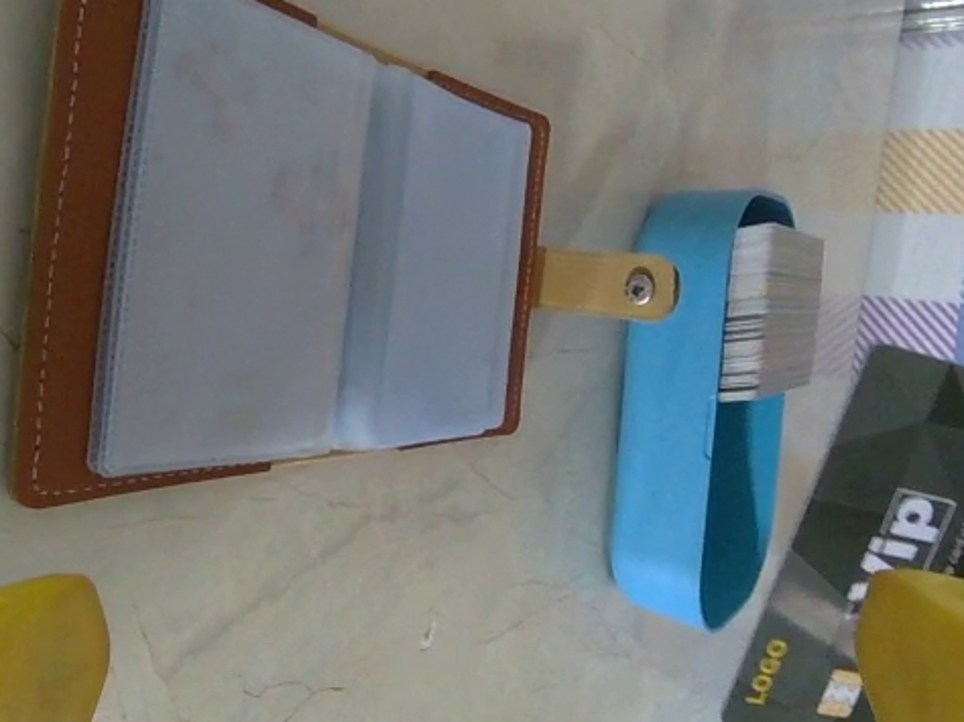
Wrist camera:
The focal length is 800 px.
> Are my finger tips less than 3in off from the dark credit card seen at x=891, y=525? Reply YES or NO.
NO.
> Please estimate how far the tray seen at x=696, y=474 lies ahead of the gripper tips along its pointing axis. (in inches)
Approx. 7.3in.
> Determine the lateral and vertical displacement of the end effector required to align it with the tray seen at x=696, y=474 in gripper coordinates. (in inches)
Right: 3.4in and down: 4.8in.
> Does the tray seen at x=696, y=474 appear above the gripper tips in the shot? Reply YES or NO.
YES.
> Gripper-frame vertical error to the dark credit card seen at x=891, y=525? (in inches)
Down: 1.5in.
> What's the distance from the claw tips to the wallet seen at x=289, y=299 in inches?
Approx. 4.0in.
